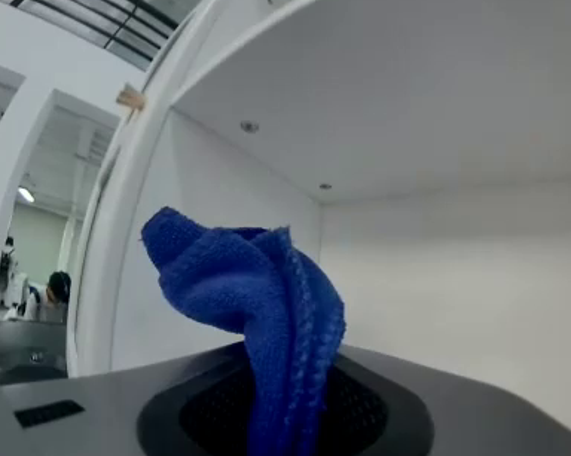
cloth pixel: 263,336
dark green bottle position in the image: Can't see any dark green bottle.
